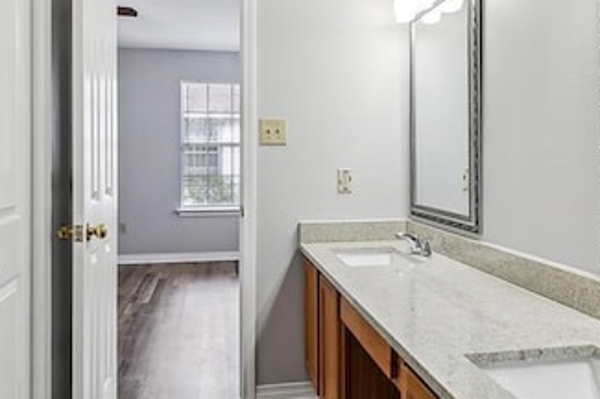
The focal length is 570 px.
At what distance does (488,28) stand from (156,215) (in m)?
5.15

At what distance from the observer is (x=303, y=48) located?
8.98 ft

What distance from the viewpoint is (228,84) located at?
21.8 ft

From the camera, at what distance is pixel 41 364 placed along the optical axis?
1999mm

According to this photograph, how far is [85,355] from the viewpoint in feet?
6.87

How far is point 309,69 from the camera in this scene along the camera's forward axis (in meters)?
2.75

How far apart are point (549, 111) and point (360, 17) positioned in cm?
133

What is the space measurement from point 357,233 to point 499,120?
1.03 meters

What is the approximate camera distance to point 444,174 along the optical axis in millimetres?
2454

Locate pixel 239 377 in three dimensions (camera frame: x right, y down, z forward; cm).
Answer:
(-32, 93, 312)

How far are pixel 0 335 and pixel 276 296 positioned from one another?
1.34 m

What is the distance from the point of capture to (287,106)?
108 inches

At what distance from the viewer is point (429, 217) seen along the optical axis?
263 cm

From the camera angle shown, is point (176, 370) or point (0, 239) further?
point (176, 370)

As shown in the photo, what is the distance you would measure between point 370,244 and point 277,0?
4.14 feet

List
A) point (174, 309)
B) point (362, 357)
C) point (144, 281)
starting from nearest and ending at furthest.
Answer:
point (362, 357) < point (174, 309) < point (144, 281)

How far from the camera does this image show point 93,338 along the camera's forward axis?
7.27 ft

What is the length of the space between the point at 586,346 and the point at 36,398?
1.71 metres

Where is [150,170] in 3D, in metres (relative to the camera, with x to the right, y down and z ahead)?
(-1.69, -0.34, 6.52)

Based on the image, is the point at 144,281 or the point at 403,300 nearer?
the point at 403,300

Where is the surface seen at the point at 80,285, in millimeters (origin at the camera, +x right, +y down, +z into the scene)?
(-756, 289, 2028)

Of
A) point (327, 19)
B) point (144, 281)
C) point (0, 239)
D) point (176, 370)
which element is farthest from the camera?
point (144, 281)

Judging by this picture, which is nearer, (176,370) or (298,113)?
(298,113)
